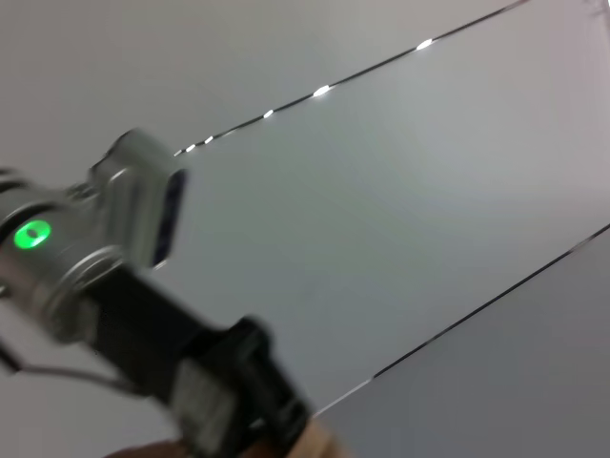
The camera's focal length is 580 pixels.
camera depth of the spot at [292, 143] ... 747 mm
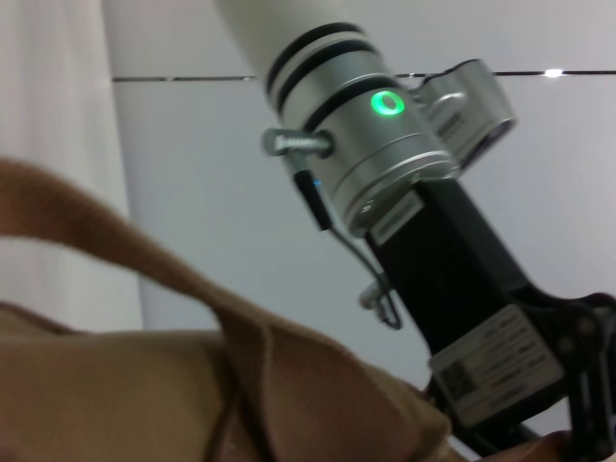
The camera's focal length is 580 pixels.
camera depth of the spot at [13, 60] ... 435 mm
